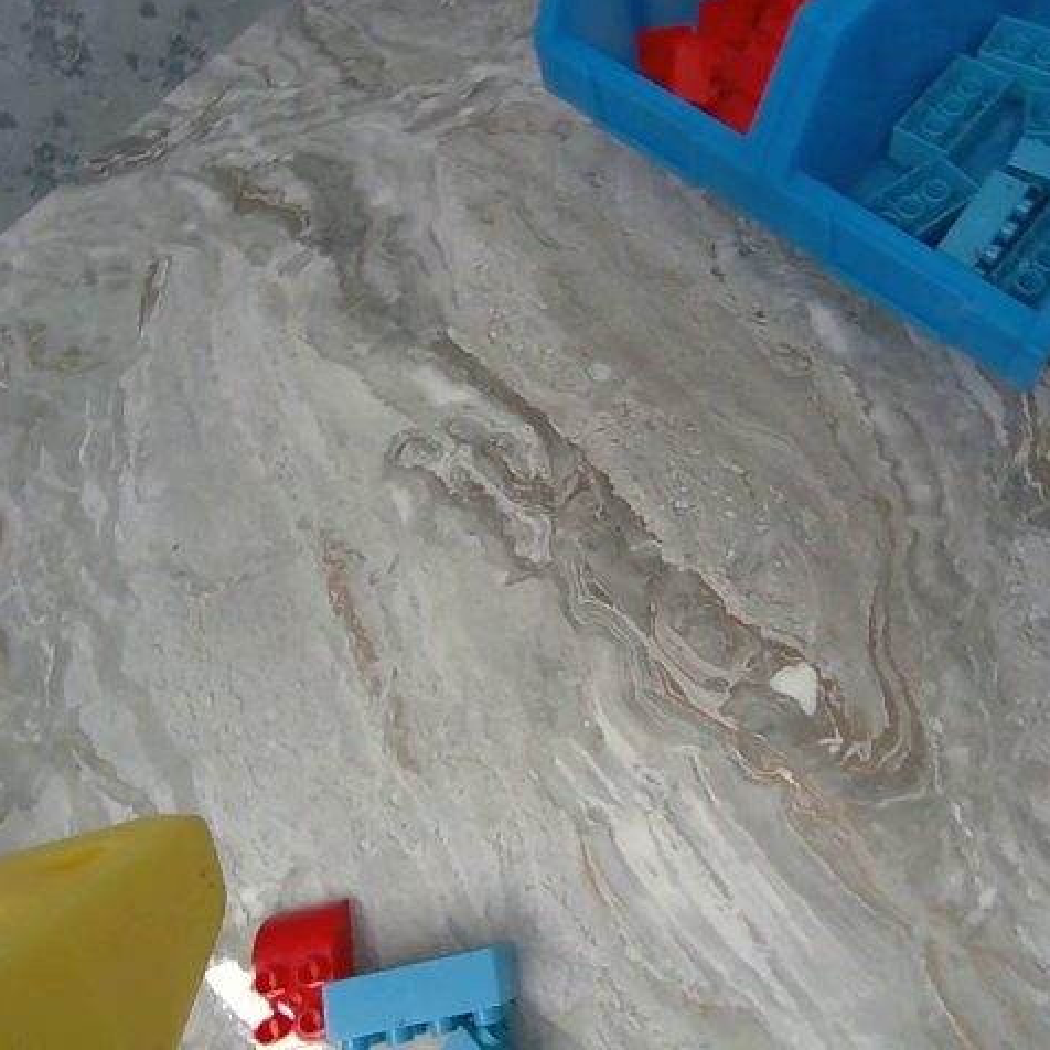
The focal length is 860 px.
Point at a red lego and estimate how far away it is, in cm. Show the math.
Position in the image: (303, 949)
Opposite edges: (255, 974), (352, 971)
Apparent span = sqrt((352 - 255)**2 + (974 - 971)**2) = 97 px
Real span ~ 3.5 cm
Distance = focal length * real span / apparent span = 860 * 3.5 / 97 = 31.0 cm
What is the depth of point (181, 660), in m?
0.391
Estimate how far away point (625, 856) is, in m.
0.341
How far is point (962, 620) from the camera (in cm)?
36.4
